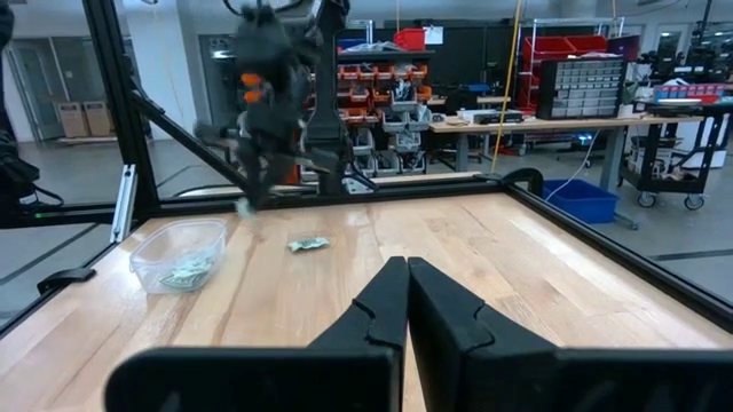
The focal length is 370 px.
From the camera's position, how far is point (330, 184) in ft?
2.419

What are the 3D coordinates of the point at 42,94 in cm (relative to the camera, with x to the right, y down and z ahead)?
(-398.8, -138.8, 450.6)

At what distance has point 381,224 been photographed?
24.59 inches

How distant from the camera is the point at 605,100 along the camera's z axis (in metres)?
2.338

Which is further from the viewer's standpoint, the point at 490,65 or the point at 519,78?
the point at 490,65

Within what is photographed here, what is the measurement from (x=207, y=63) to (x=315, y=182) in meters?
4.578

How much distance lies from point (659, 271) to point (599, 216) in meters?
2.355

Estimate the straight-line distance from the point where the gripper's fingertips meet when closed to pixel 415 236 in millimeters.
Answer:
476

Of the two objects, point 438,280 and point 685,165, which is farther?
point 685,165

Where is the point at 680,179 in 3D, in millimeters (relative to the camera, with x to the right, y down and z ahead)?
(2384, -217, 2798)

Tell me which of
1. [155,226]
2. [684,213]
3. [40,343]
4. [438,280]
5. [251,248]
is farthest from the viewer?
[684,213]

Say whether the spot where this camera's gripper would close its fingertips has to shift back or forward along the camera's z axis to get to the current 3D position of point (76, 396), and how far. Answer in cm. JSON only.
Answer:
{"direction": "forward", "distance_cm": 19.2}

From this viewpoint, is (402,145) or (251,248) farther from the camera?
(402,145)

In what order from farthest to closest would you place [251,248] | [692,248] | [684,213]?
[684,213]
[692,248]
[251,248]

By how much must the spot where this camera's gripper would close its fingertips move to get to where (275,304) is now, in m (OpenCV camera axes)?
(-0.115, 0.091, 0.308)

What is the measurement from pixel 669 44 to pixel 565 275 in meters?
5.175

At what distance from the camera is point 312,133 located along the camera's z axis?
2.245 feet

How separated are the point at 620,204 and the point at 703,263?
37.88 inches

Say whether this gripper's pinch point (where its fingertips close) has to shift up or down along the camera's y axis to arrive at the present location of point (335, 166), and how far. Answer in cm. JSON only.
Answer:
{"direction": "up", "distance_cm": 7.6}

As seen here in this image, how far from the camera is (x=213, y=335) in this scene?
0.369m

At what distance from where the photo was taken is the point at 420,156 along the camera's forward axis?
90.87 inches

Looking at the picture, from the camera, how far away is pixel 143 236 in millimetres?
613

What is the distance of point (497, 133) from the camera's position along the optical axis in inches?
88.35

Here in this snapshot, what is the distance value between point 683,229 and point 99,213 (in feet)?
10.297

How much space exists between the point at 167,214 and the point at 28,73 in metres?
5.495

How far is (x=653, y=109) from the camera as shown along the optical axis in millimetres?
2495

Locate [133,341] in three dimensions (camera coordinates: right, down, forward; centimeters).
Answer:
(-23.2, 13.3, 36.3)
